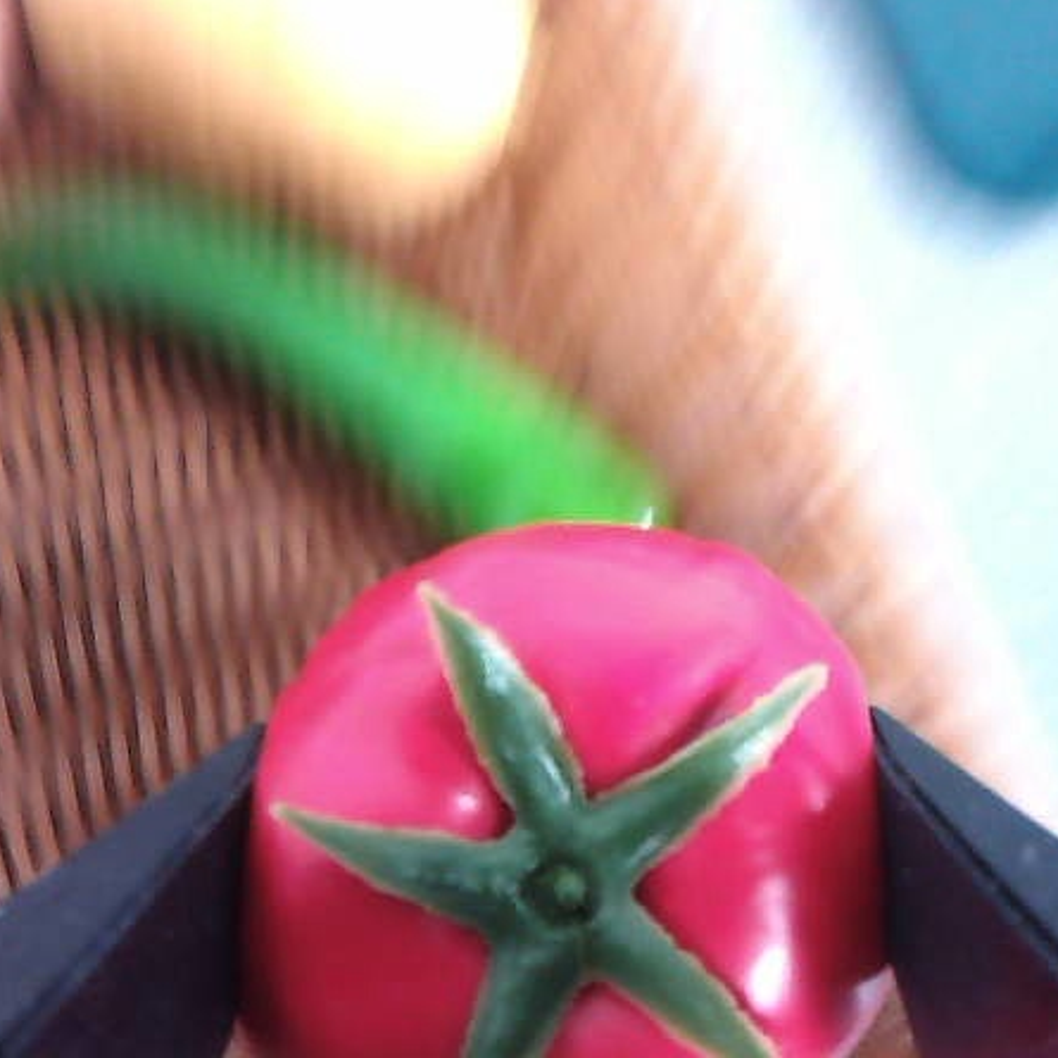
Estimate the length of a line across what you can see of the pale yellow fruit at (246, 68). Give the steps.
Actual span ~ 9.2 cm
Edges: (43, 68), (524, 68)
Span in the image = 524 - 43 = 481 px
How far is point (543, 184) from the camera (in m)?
0.219
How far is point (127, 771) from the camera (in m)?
0.203
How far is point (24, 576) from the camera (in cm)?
20.8
